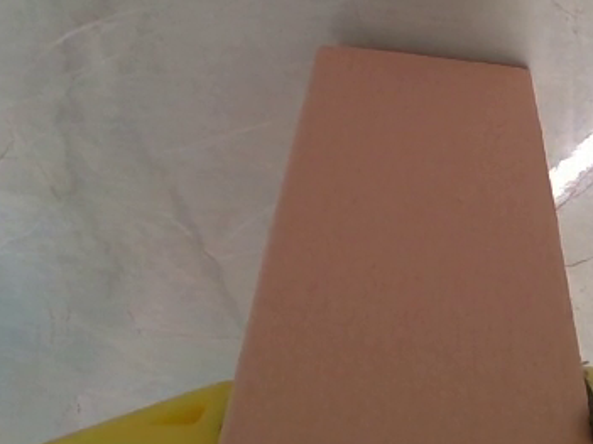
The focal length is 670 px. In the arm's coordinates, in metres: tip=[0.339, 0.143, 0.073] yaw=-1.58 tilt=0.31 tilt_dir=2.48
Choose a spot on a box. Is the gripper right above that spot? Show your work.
Box: at (404, 311)
Spot straight below the gripper: (452, 137)
Offset right in the picture ≈ 0.000 m
Offset up in the picture ≈ 0.019 m, after correcting for the viewing angle (in raw pixels, the point is below the landing spot)
Picture right, in the arm's axes = (cos(yaw), sin(yaw)) = (cos(-1.58), sin(-1.58)) = (-0.009, -1.000)
Picture up, in the arm's axes = (-sin(yaw), cos(yaw)) = (1.000, -0.009)
Move = offset right · picture right + offset up · picture up = 0.000 · (-0.009, -1.000) + 0.019 · (1.000, -0.009) = (0.019, 0.000) m
New position = tip + move = (0.339, 0.143) + (0.019, 0.000) = (0.358, 0.143) m
Length of the move = √(0.019² + 0.000²) = 0.019 m
Lined up (within 0.02 m)? 0.019 < 0.02, so yes
